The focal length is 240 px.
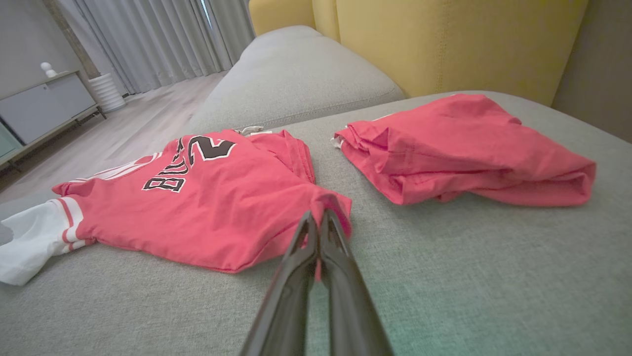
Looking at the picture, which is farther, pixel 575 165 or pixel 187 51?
pixel 187 51

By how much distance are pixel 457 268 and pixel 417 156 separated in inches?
2.98

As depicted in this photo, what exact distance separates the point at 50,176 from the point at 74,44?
181.4cm

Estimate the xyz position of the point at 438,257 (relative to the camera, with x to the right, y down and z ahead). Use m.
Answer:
(0.078, 0.039, 0.156)

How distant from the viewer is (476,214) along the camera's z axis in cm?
17.6

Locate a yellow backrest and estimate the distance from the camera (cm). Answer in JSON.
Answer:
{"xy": [444, 39], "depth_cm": 44.5}

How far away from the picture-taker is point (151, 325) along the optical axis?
15.3 centimetres

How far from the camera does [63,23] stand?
2240 mm

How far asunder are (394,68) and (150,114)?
236.1 centimetres

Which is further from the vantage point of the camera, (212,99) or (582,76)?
(212,99)

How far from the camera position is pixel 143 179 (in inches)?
11.45

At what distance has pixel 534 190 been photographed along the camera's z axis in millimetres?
169

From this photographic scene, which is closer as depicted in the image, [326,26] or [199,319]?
[199,319]

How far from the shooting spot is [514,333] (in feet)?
0.390

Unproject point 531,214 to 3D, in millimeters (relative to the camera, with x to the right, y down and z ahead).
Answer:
(153, 12, 169)

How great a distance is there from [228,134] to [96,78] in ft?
10.930

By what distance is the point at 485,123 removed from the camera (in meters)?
0.208

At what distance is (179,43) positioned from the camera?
3009mm
